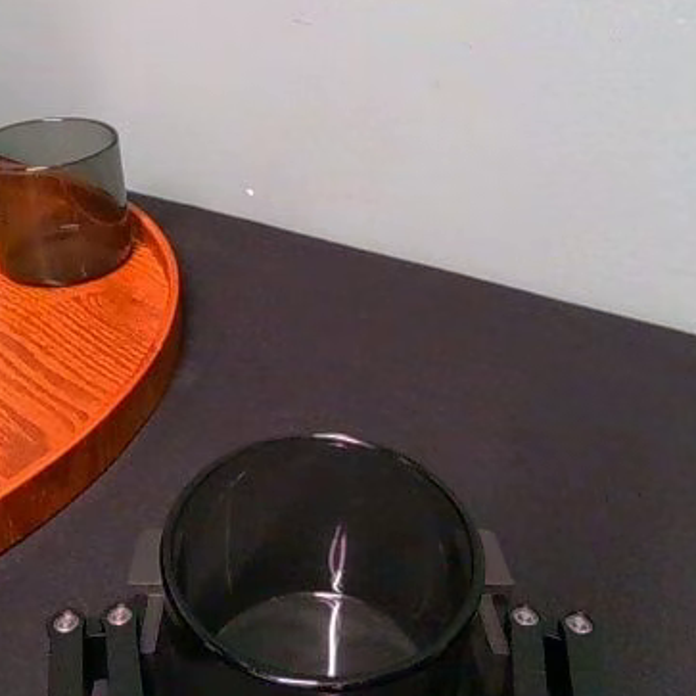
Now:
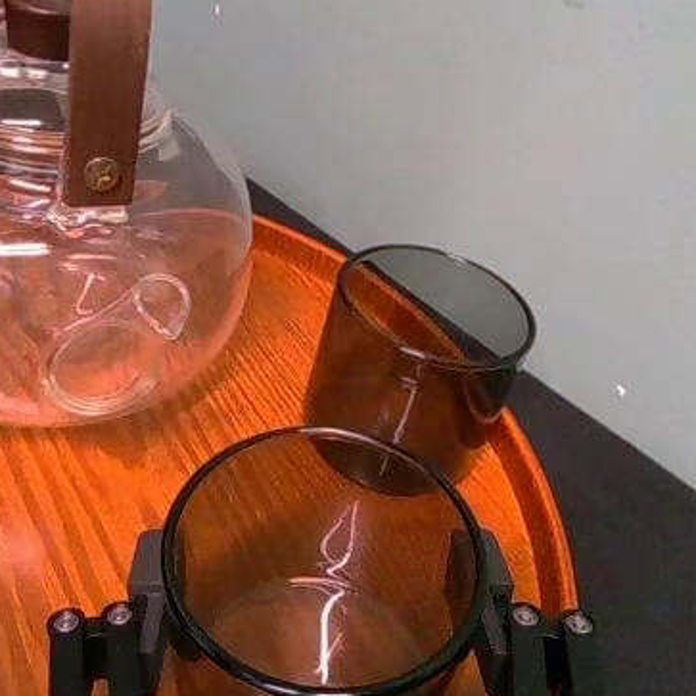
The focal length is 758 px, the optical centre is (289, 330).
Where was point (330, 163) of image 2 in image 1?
[10, 111]
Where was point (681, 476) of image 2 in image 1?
[302, 232]
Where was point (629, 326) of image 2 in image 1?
[229, 140]
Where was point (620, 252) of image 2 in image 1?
[201, 89]
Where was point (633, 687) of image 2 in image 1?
[240, 336]
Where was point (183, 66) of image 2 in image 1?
out of view
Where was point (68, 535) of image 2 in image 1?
out of view
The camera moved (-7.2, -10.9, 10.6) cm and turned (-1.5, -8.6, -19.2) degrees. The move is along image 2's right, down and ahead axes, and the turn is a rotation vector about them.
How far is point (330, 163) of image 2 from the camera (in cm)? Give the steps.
Same point in image 1: (10, 111)
Lens distortion: small
Corrected for the turn = (10, 111) rotated by (1.5, 8.6, 19.2) degrees = (216, 38)
Disparity in y = 38 - 163 = -125 px
Pixels from centre = 38 - 330 = -292 px
Depth = (focal length * move down - pixels from centre * move ahead) / disparity = (758 * (-10.9) - (-292) * 10.6) / (-125) = (-8262.2 - (-3095.2)) / (-125) = -5167 / (-125) = 41.3 cm
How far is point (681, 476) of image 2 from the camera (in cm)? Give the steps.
Same point in image 1: (302, 232)
Lens distortion: small
Corrected for the turn = (302, 232) rotated by (1.5, 8.6, 19.2) degrees = (451, 239)
Disparity in y = 239 - 476 = -237 px
Pixels from centre = 239 - 330 = -91 px
Depth = (focal length * move down - pixels from centre * move ahead) / disparity = (758 * (-10.9) - (-91) * 10.6) / (-237) = (-8262.2 - (-964.6)) / (-237) = -7297.6 / (-237) = 30.8 cm
